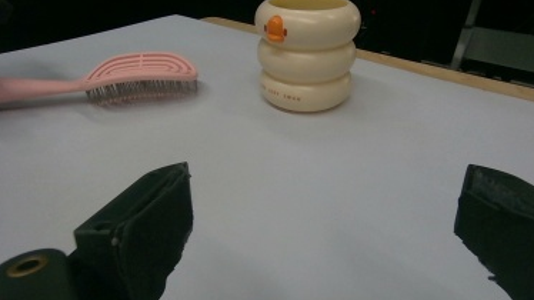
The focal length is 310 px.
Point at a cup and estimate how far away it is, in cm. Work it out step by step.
Location: (309, 52)
Opposite edges: (257, 53), (354, 53)
Span in pixels = 354 - 257 = 97 px
True span ~ 9.6 cm
Distance from the camera = focal length * true span / span in pixels = 310 * 9.6 / 97 = 30.7 cm
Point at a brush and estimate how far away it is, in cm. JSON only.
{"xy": [133, 76], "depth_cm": 32.2}
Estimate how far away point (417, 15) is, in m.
1.569
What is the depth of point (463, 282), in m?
0.174
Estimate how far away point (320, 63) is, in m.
0.289
